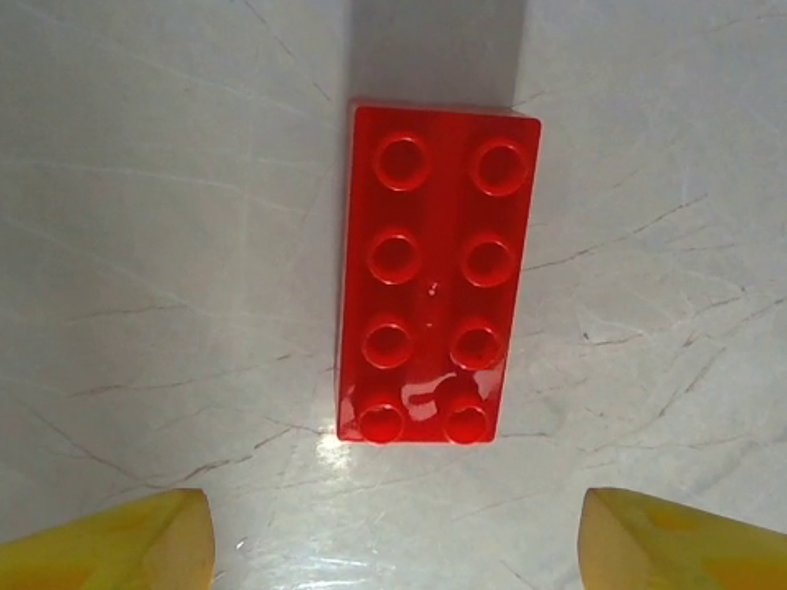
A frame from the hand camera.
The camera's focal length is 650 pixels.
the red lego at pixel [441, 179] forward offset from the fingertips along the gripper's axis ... 3.6cm.
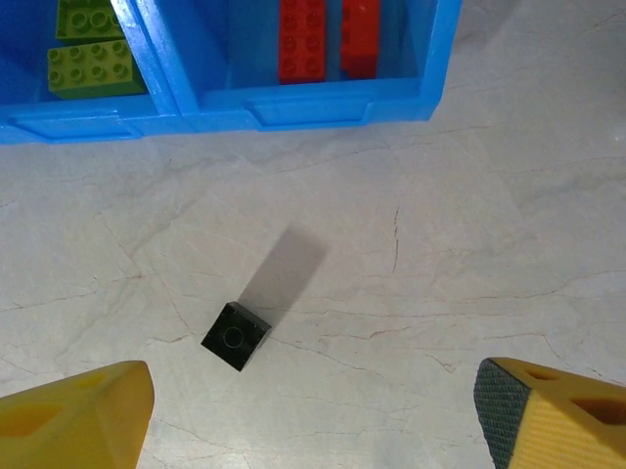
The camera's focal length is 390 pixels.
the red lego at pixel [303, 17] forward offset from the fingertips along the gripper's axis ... 23.3cm.
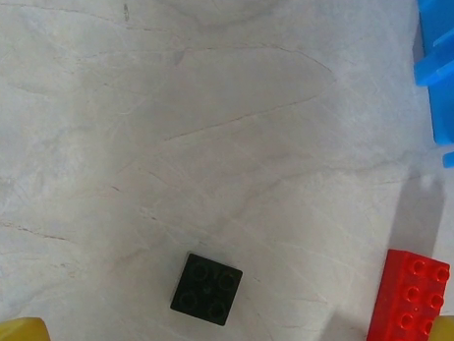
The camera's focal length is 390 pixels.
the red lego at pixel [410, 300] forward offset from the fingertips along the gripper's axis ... 10.5cm.
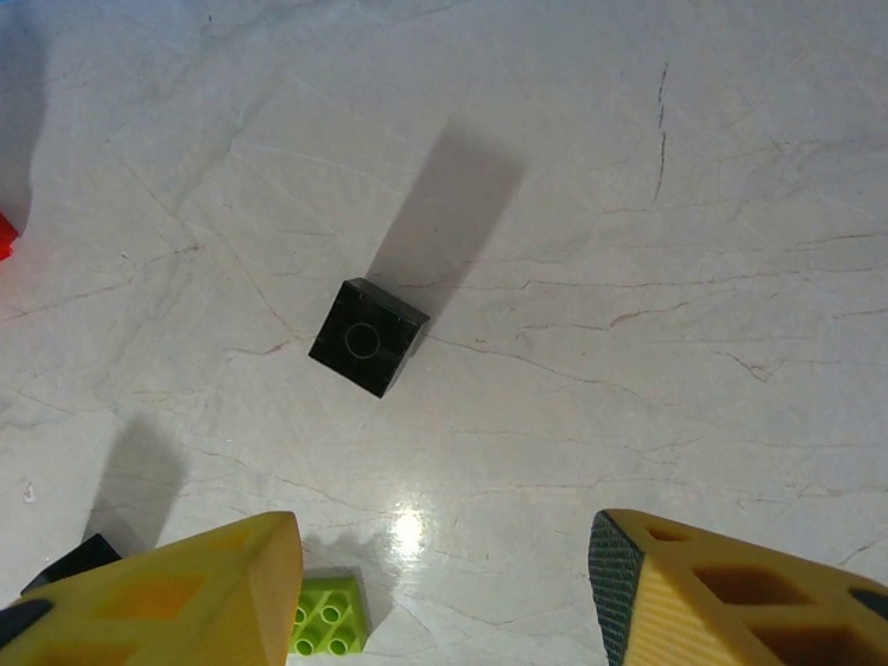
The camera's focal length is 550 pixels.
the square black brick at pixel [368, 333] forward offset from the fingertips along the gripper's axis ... 10.8cm.
